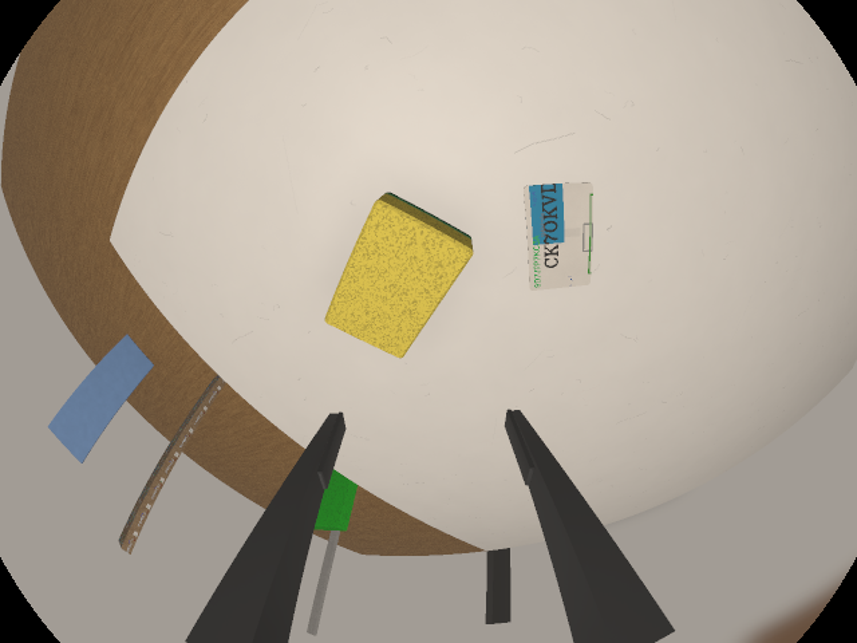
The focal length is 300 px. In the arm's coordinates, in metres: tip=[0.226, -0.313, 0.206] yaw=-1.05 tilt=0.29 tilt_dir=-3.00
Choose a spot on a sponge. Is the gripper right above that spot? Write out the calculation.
Sponge: at (397, 275)
Going straight down, the gripper lands at: (440, 287)
Offset right in the image ~ -0.029 m
Offset up in the image ~ 0.025 m
Image right, in the arm's axes = (cos(yaw), sin(yaw)) = (cos(-1.05), sin(-1.05)) = (0.498, -0.867)
Image up, in the arm's axes = (-sin(yaw), cos(yaw)) = (0.867, 0.498)
Move = offset right * image right + offset up * image up = -0.029 * (0.498, -0.867) + 0.025 * (0.867, 0.498) = (0.007, 0.038) m
Target = tip + move = (0.226, -0.313) + (0.007, 0.038) = (0.233, -0.275) m
Distance to move = sqrt(0.007**2 + 0.038**2) = 0.039 m
Lined up (within 0.02 m)? 0.039 >= 0.02, so no
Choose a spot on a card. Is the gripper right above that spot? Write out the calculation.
Card: at (559, 235)
Going straight down, the gripper lands at: (440, 287)
Offset right in the image ~ 0.089 m
Offset up in the image ~ 0.051 m
Image right, in the arm's axes = (cos(yaw), sin(yaw)) = (cos(-1.05), sin(-1.05)) = (0.498, -0.867)
Image up, in the arm's axes = (-sin(yaw), cos(yaw)) = (0.867, 0.498)
Move = offset right * image right + offset up * image up = 0.089 * (0.498, -0.867) + 0.051 * (0.867, 0.498) = (0.089, -0.052) m
Target = tip + move = (0.226, -0.313) + (0.089, -0.052) = (0.315, -0.365) m
Distance to move = sqrt(0.089**2 + (-0.052)**2) = 0.103 m
Lined up (within 0.02 m)? 0.103 >= 0.02, so no
